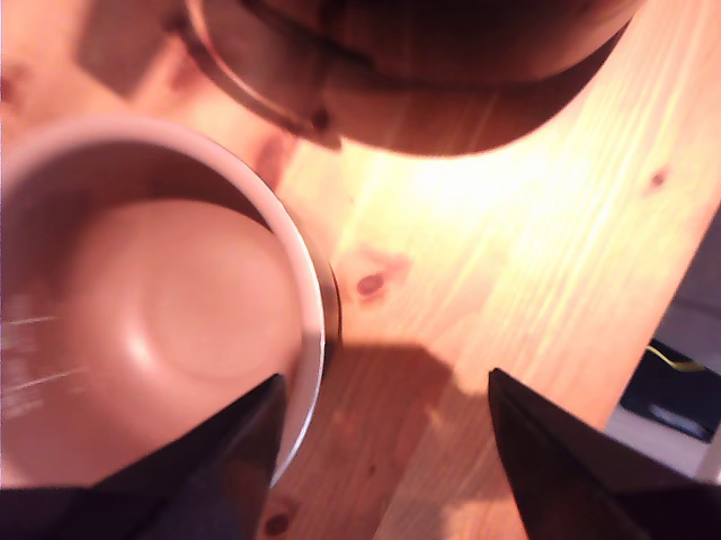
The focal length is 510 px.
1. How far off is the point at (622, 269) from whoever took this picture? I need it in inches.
11.2 in.
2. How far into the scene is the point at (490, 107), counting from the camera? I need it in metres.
0.294 m.
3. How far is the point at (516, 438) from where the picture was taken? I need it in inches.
4.3 in.
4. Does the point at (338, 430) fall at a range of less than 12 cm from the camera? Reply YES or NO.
NO.
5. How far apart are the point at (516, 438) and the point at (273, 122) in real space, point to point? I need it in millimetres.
254 mm.
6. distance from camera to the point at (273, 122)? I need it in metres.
0.312 m.
